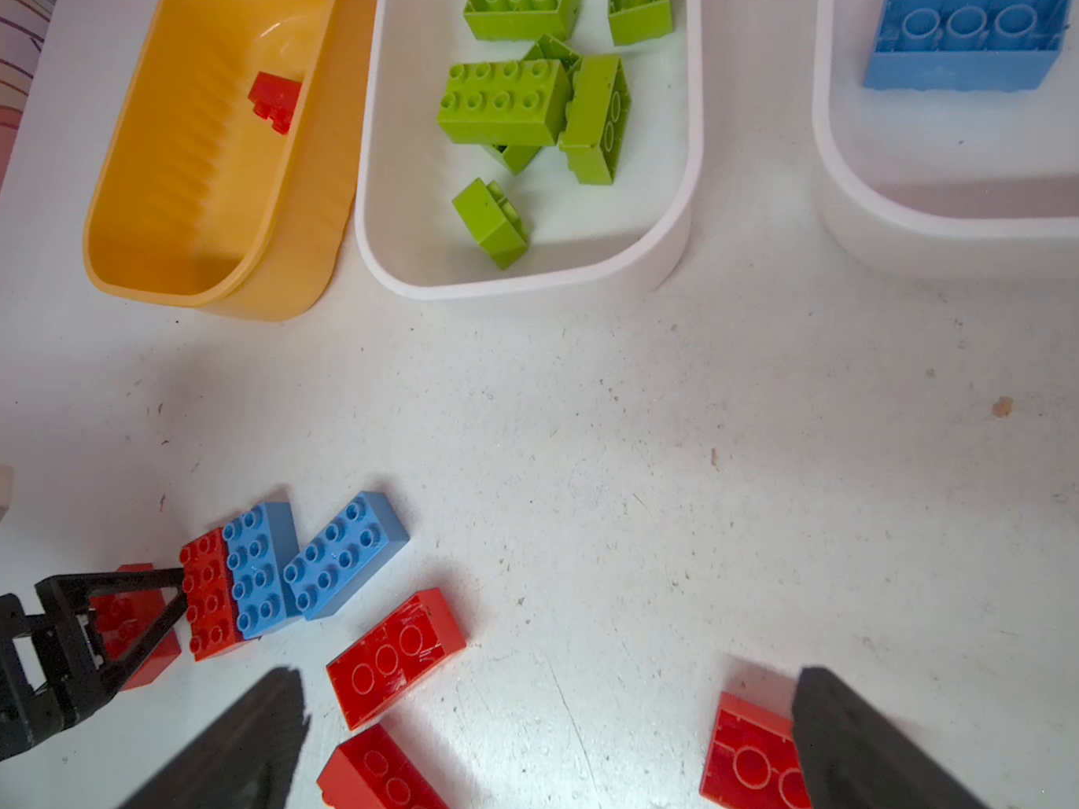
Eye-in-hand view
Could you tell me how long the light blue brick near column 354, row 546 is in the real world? Approximately 2.7 inches
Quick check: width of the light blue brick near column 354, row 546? Approximately 1.3 inches
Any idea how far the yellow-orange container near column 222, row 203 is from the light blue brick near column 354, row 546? Approximately 10.8 inches
